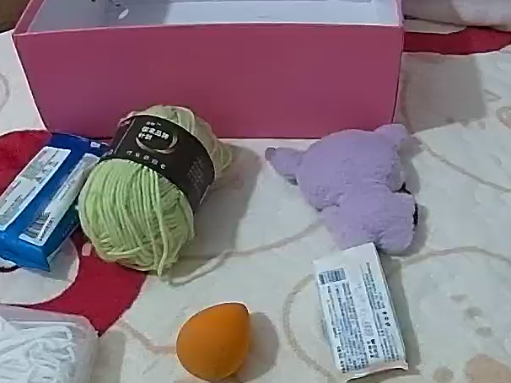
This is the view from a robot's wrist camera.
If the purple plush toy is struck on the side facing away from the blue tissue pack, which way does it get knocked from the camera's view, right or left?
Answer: left
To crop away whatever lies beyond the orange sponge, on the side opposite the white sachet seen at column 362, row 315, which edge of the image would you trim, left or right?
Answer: left
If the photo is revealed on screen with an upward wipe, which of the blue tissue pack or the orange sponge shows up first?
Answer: the orange sponge
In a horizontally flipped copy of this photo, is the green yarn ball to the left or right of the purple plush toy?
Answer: right
